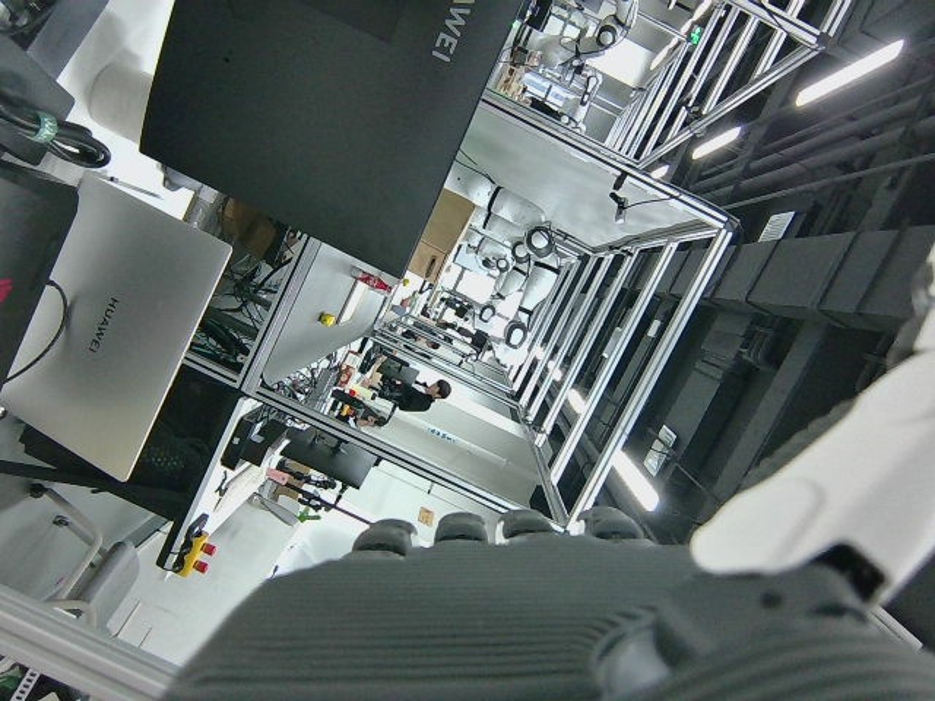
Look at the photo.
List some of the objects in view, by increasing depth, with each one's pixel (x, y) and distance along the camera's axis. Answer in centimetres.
1. aluminum frame: [70, 652], 48.6 cm
2. coiled black cable: [70, 142], 66.1 cm
3. black monitor: [344, 123], 67.3 cm
4. black laptop: [38, 209], 69.9 cm
5. silver laptop: [138, 281], 81.2 cm

